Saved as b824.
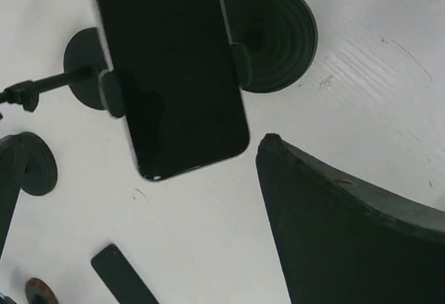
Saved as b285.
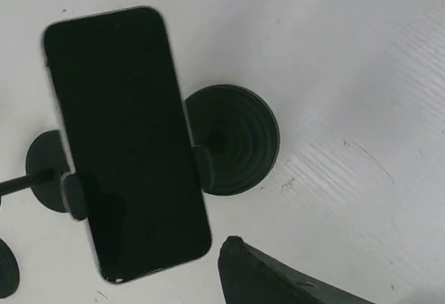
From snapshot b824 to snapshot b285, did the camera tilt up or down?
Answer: up
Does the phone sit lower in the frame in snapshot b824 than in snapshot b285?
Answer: no
